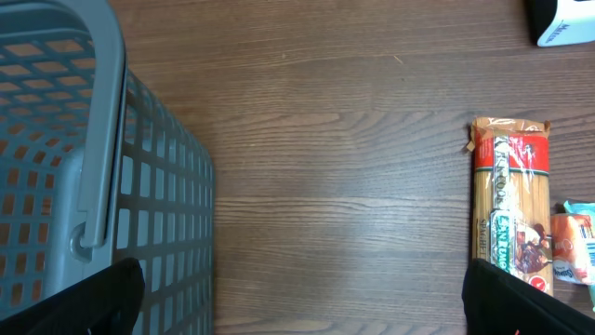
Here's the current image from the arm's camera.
1. Side offset from my fingertips to the grey plastic lattice basket seen at [106, 167] in millimeters? Roughly is fine.
Roughly 101 millimeters left for the grey plastic lattice basket seen at [106, 167].
2. Estimate how much forward motion is left before the fingertips draw level with the grey plastic lattice basket seen at [106, 167]. (in millimeters) Roughly is fine.
I'd say 72 millimeters.
